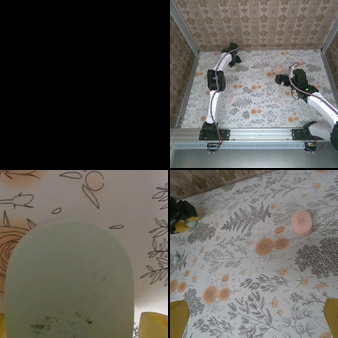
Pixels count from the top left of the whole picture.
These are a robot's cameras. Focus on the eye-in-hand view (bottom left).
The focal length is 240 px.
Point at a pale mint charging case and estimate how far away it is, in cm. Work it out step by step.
Pixel: (68, 297)
Opposite edges: (5, 300), (134, 300)
Size in the image = 134 - 5 = 129 px
Actual size ≈ 3.9 cm
Distance = focal length · actual size / size in the image = 240 · 3.9 / 129 = 7.3 cm
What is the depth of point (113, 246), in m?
0.07
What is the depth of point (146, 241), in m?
0.10
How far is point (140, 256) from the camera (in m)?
0.10
